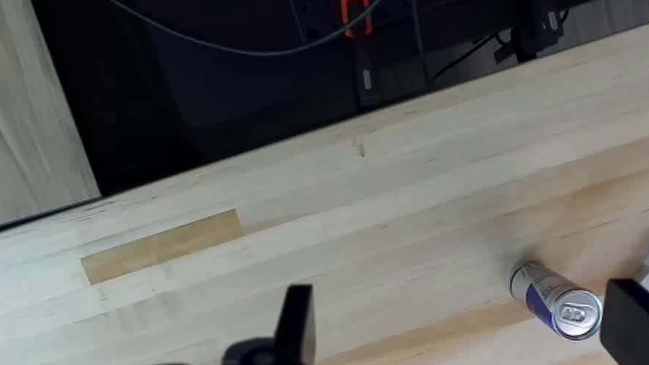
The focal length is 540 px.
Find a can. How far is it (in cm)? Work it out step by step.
Pixel: (555, 300)
Endpoints: (543, 322), (567, 279)
Size in the image = √((567 − 543)² + (322 − 279)²) = 49 px
Real size ≈ 5.1 cm
Depth = focal length × real size ÷ size in the image = 540 × 5.1 ÷ 49 = 56.2 cm
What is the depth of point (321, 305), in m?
0.65
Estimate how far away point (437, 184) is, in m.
0.63
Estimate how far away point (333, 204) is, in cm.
63.1
